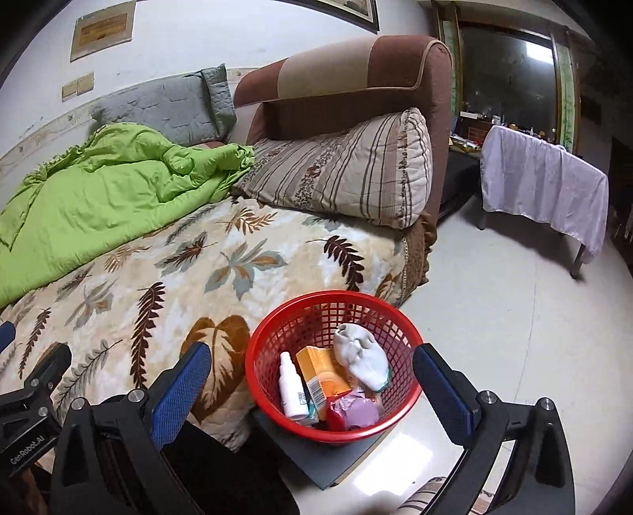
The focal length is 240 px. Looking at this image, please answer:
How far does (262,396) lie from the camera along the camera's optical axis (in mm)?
221

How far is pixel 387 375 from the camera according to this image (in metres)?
0.29

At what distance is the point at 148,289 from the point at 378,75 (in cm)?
73.4

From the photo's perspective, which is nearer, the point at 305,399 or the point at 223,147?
the point at 305,399

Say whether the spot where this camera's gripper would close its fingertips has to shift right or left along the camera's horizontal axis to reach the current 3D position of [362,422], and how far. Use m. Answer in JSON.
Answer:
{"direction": "right", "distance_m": 0.057}

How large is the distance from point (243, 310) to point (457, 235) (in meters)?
1.48

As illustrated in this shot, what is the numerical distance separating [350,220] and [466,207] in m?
1.77

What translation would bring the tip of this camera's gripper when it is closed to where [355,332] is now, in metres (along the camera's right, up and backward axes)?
(0.055, -0.039, -0.175)

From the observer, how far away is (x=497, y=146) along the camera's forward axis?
105.4cm

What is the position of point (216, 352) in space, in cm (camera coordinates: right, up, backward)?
(-12.5, -10.2, -28.9)

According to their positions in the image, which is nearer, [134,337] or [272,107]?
[134,337]

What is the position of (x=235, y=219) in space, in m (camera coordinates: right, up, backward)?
(-0.197, 0.141, -0.597)

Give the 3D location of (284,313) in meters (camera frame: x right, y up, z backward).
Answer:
(-0.038, -0.054, -0.324)

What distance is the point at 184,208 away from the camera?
2.197ft

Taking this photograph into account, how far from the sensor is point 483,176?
3.976ft

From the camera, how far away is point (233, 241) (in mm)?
478

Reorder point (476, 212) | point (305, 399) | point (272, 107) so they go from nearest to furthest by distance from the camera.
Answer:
point (305, 399), point (272, 107), point (476, 212)

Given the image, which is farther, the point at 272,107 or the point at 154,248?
the point at 272,107

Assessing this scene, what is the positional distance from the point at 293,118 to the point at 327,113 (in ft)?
0.63

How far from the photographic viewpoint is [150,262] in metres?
0.47

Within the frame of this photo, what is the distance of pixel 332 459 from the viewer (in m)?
0.30

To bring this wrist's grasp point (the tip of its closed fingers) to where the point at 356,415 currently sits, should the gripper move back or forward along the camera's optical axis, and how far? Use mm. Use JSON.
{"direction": "forward", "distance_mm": 116}

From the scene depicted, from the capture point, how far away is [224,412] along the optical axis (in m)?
0.29

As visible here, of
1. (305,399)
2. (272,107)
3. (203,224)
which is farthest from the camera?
(272,107)

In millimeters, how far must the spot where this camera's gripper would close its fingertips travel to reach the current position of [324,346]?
260

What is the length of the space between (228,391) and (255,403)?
2.72 inches

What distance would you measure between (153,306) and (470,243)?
1.59 meters
